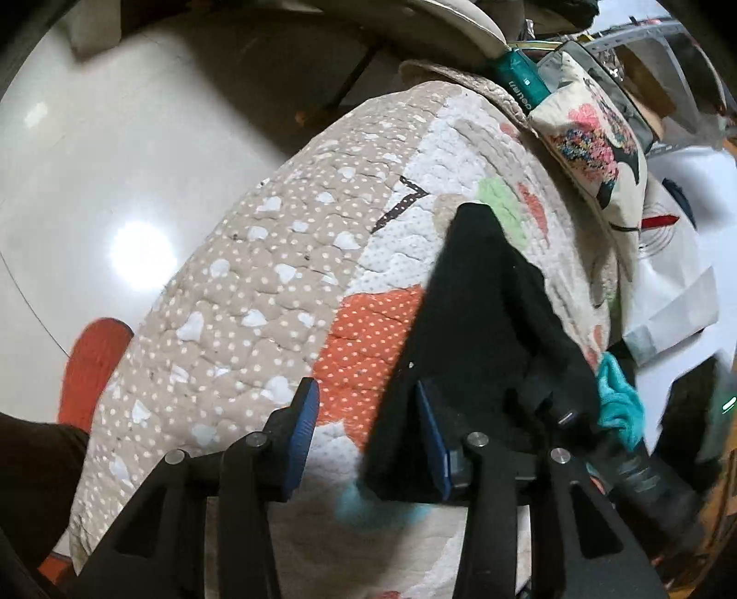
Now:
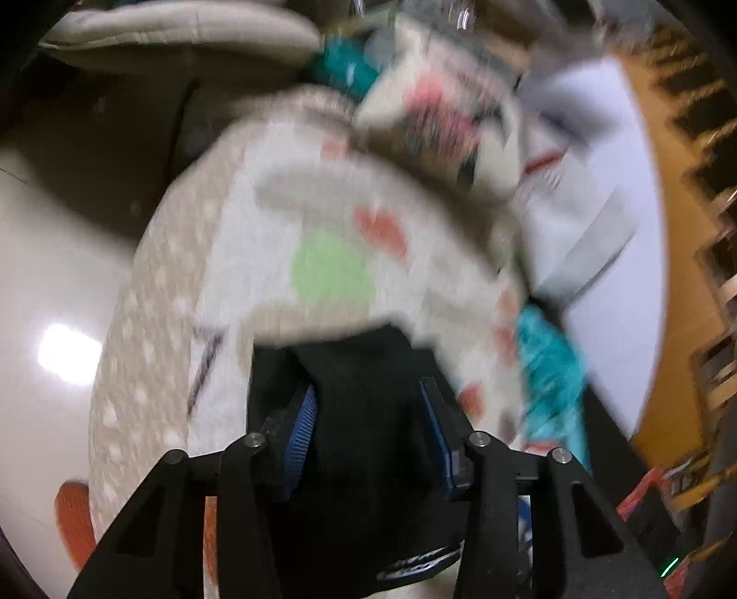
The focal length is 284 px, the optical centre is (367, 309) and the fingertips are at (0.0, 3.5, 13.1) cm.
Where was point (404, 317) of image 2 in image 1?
[543, 279]
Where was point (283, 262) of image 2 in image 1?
[473, 179]
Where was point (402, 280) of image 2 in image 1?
[541, 254]
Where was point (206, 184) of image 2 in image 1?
[415, 103]
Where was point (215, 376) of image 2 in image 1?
[409, 217]
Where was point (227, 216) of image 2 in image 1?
[436, 128]
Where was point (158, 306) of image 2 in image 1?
[366, 151]
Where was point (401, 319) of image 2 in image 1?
[543, 278]
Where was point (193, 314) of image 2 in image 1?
[402, 167]
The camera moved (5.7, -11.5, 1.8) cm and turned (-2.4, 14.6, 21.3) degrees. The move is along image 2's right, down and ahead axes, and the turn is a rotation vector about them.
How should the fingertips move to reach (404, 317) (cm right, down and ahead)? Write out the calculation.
Match in image 1: (543, 279)
Lens distortion: too large to triangulate
Depth ≈ 31.6 cm
Right of the camera = (x - centre x) × depth / focal length = (404 - 367) × 31.6 / 284 = 4.1 cm
Down from the camera = (y - centre y) × depth / focal length = (317 - 309) × 31.6 / 284 = 0.9 cm
Offset = (right, down, depth) - fingertips = (4.1, 0.9, 31.6) - (0.0, 3.5, 13.1) = (4.1, -2.6, 18.5) cm
If I closed now, would that point be between the fingertips? no
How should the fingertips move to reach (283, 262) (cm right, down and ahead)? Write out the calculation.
Match in image 1: (473, 179)
Lens distortion: too large to triangulate
Depth ≈ 23.1 cm
Right of the camera ≈ -7.1 cm
Down from the camera ≈ -4.0 cm
Offset = (right, down, depth) - fingertips = (-7.1, -4.0, 23.1) - (0.0, 3.5, 13.1) = (-7.1, -7.5, 10.0) cm
If I closed now, would that point be between the fingertips? no
